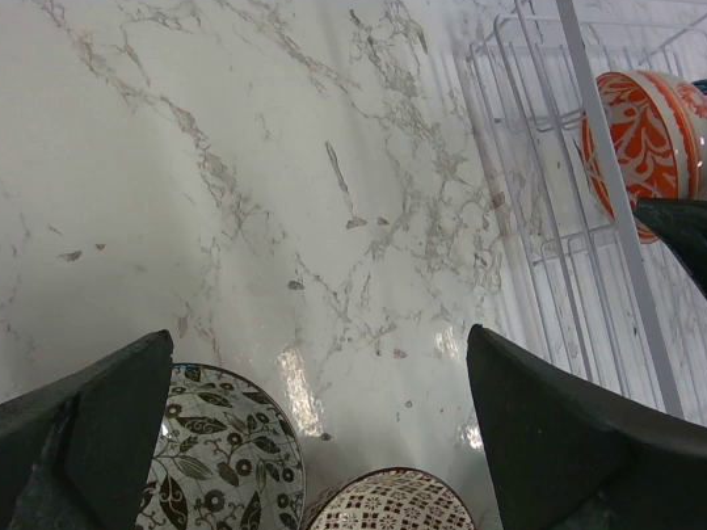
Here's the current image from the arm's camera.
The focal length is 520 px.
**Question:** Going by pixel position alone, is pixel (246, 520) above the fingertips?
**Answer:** No.

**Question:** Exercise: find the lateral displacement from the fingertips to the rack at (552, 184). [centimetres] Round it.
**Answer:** That's 20 centimetres right.

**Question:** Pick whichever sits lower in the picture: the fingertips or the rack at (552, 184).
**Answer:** In the picture, the fingertips appear lower than the rack at (552, 184).

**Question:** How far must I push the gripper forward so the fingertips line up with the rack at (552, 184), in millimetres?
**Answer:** 255 millimetres along the approach axis.

